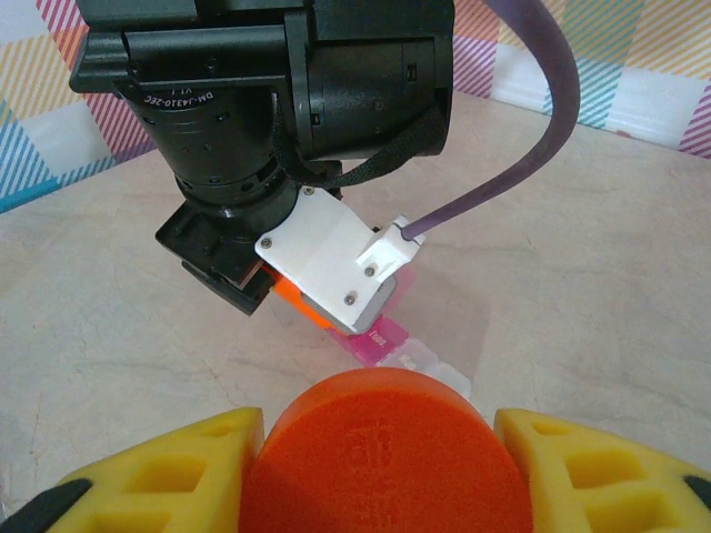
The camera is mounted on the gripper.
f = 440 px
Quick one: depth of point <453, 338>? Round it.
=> 34 centimeters.
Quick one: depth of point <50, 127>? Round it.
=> 61 centimeters.
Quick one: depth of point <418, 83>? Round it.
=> 16 centimeters.
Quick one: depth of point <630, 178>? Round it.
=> 48 centimeters.
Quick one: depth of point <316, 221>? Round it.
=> 24 centimeters.
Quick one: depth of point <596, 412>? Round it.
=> 29 centimeters.
